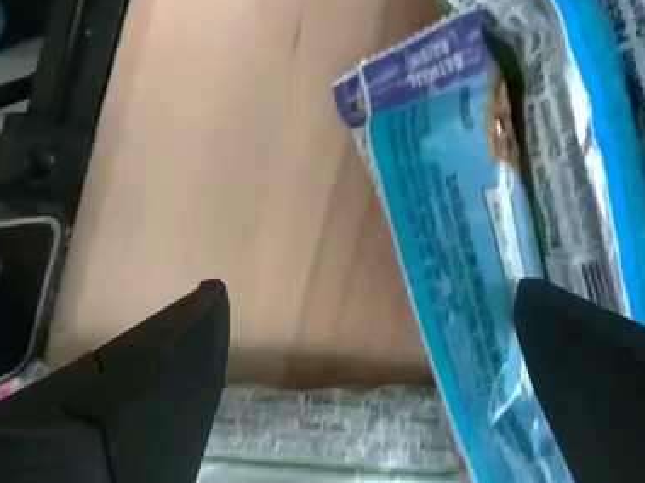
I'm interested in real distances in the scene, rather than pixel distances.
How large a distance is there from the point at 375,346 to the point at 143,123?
0.082m

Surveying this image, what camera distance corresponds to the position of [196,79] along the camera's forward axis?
13.7 cm

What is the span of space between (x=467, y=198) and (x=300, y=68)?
0.173ft

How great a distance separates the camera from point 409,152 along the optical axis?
119mm

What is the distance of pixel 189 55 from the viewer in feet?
0.449

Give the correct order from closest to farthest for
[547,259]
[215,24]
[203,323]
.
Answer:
[203,323] < [547,259] < [215,24]

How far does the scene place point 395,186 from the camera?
0.400ft

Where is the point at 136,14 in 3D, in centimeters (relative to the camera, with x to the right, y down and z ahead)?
(-4.7, -5.7, 13.7)

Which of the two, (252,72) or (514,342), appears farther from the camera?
(252,72)

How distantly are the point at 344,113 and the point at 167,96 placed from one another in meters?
0.046

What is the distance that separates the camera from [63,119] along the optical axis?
0.471 feet

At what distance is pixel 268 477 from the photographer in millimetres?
128

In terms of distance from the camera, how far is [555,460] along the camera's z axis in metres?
0.117

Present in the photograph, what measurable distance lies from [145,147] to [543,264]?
100 millimetres

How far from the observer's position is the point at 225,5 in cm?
13.4

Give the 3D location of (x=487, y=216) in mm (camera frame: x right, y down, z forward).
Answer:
(33, -5, 112)

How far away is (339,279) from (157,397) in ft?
0.242

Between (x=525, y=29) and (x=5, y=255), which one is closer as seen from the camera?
(x=525, y=29)

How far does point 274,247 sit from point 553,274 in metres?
0.066

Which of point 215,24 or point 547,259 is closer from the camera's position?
point 547,259

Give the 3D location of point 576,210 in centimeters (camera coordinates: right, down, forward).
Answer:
(5.0, -0.6, 10.7)

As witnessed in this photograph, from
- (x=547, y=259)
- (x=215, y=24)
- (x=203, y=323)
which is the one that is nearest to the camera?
(x=203, y=323)

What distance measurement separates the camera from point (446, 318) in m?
0.120
